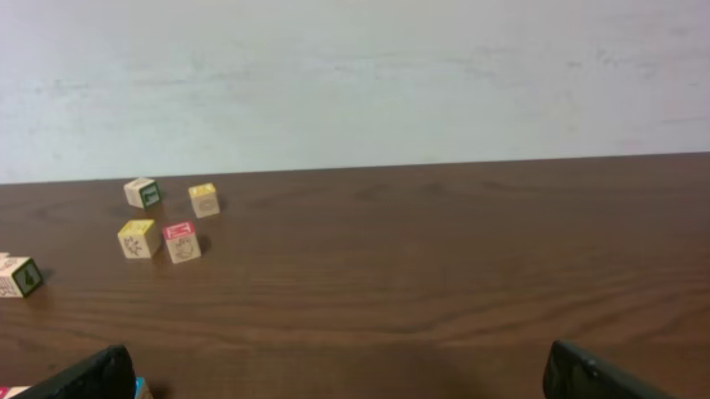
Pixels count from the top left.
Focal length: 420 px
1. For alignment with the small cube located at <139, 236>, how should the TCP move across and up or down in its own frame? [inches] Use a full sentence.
To line the gripper up with the small cube located at <139, 236> in its own frame, it should move 8.0 in to the left and 4.7 in down.
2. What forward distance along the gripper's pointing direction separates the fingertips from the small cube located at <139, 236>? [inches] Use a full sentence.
Measured along the approach axis, the fingertips are short of the small cube located at <139, 236> by 12.5 in.
